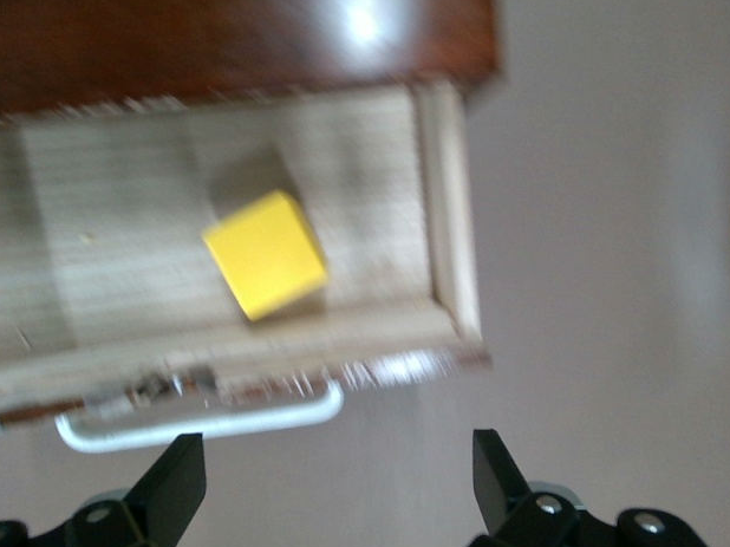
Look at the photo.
### quick q: point <672, 526> under 70mm from the cam? Answer yes or no.
No

### From where this photo was taken, how far away is point <196, 242>? (Unit: millimetres) Use a full sentence.
The distance between the lens and point <196, 242> is 279mm.

### Point <279, 243> or point <629, 127>, which one's closer? Use a full sentence.
Between point <629, 127> and point <279, 243>, the one closer to the camera is point <279, 243>.

